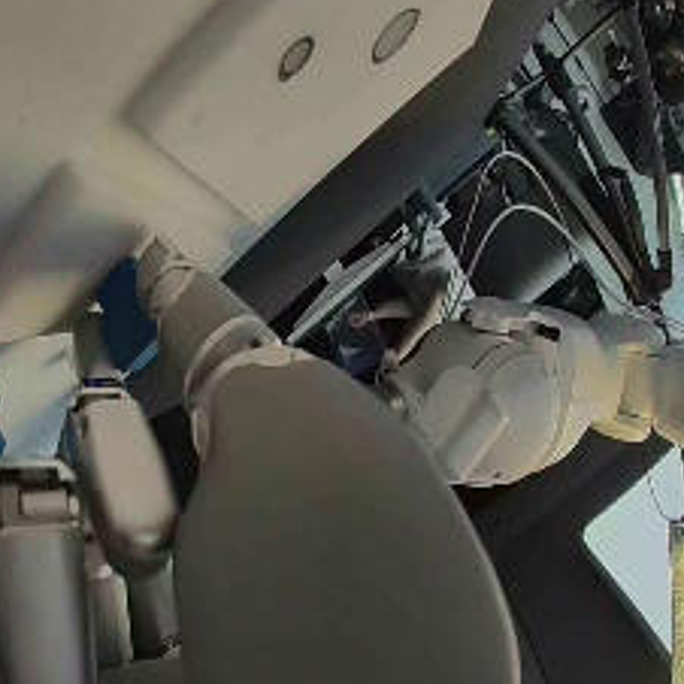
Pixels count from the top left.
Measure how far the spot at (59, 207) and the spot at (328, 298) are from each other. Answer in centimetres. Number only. 150.6
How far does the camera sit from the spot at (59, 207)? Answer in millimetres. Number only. 80
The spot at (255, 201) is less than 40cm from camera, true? yep
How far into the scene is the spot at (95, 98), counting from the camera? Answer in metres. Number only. 0.072
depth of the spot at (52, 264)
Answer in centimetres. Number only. 8.9
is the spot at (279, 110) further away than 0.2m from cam nope
